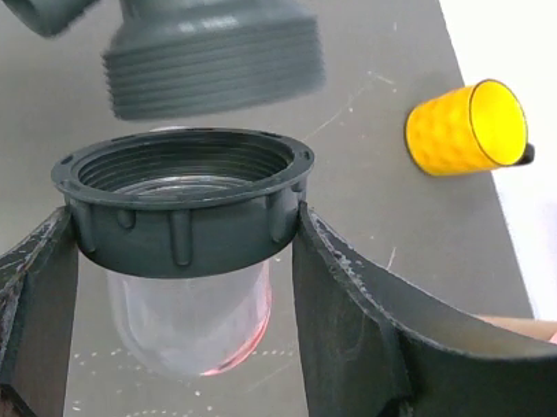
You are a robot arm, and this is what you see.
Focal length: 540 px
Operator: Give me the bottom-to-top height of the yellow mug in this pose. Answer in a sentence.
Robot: It's 85 millimeters tall.
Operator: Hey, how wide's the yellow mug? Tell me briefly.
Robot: Close to 81 millimeters.
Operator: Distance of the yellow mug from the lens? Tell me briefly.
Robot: Somewhere near 533 millimeters.
